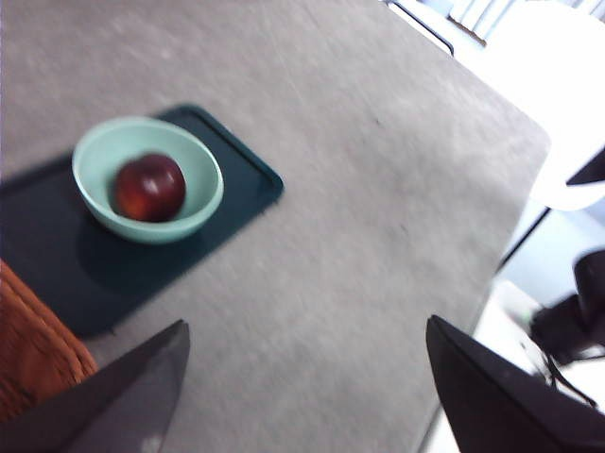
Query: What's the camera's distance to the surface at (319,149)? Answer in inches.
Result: 22.6in
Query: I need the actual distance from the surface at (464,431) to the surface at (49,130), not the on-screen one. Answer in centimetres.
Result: 47.1cm
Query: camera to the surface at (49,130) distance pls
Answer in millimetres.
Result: 435mm
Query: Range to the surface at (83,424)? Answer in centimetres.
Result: 7.5cm
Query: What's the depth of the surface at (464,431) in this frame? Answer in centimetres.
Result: 10.0cm
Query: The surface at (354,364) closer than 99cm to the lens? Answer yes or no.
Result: yes
